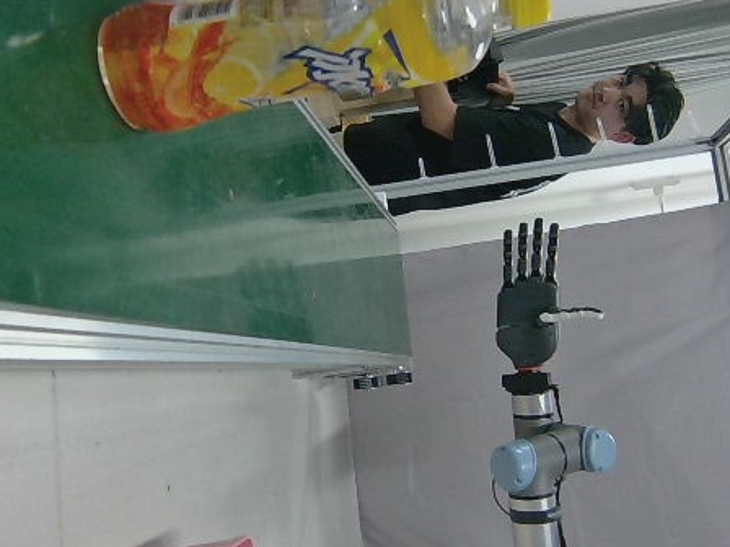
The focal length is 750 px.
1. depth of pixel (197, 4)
about 359 mm
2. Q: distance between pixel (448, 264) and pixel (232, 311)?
about 1317 mm
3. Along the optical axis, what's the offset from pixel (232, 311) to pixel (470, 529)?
about 1205 mm
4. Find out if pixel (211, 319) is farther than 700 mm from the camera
nope
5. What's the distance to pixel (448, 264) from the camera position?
about 1794 mm
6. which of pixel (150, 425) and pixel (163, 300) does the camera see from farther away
pixel (150, 425)
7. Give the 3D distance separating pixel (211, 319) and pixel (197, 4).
about 193 mm
